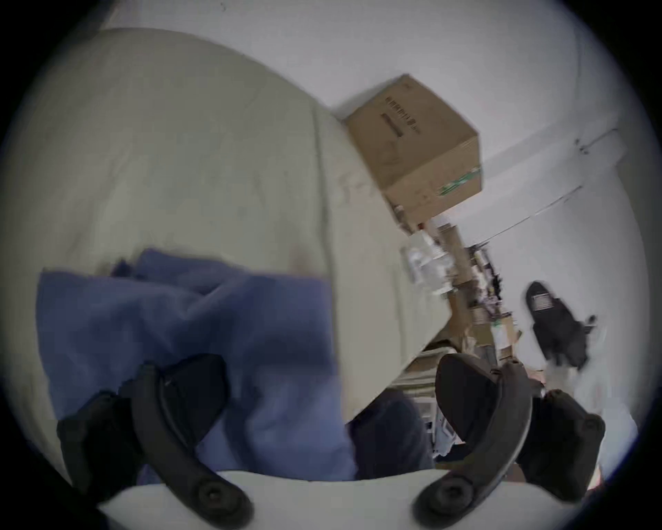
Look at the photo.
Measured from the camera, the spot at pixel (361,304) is 32.1 cm away.
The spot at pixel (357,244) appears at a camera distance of 39.7 cm.
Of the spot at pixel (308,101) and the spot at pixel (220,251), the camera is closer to the spot at pixel (220,251).
